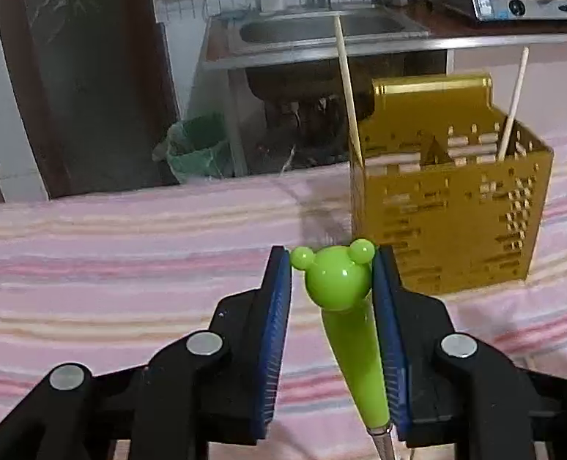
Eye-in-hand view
How much extra depth does the spot at column 36, row 297 have over the spot at column 201, row 351?
Options: 321 mm | 205 mm | 501 mm
Answer: 321 mm
What's the depth of the spot at column 121, row 294 in this frame?
Options: 136 mm | 404 mm | 281 mm | 196 mm
Answer: 404 mm
Camera distance of the spot at column 531, row 34?
Options: 1008 mm | 511 mm
Answer: 1008 mm
depth check: the spot at column 360, row 50 vs the spot at column 119, row 33, which is farther
Options: the spot at column 119, row 33 | the spot at column 360, row 50
Answer: the spot at column 119, row 33
